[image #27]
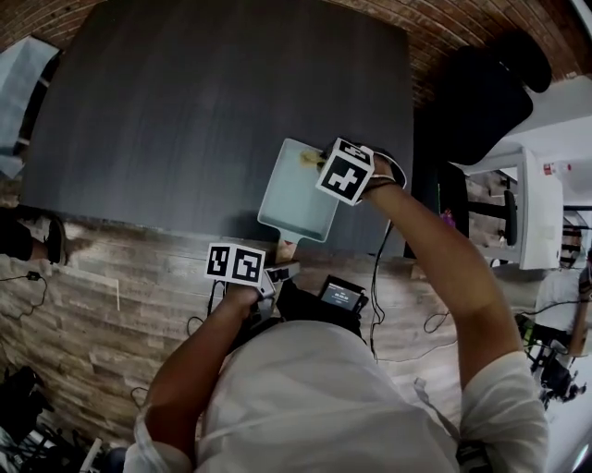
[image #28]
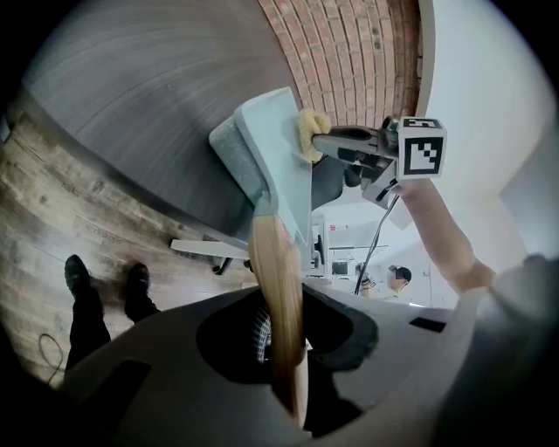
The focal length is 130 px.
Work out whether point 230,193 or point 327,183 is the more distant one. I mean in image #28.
Between point 327,183 and point 230,193, the one that lies farther from the camera is point 327,183.

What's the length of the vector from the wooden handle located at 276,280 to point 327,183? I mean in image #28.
The distance from the wooden handle located at 276,280 to point 327,183 is 0.946m.

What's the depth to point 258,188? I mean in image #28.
Point 258,188 has a depth from the camera of 0.093m.

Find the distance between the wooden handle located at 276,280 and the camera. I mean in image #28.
The wooden handle located at 276,280 is at a depth of 0.076m.

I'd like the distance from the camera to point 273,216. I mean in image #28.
Point 273,216 has a depth from the camera of 0.091m.

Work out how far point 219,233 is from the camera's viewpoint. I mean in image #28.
The range from the camera to point 219,233 is 0.086m.

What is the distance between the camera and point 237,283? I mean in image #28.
Point 237,283 appears at a camera distance of 1.122m.

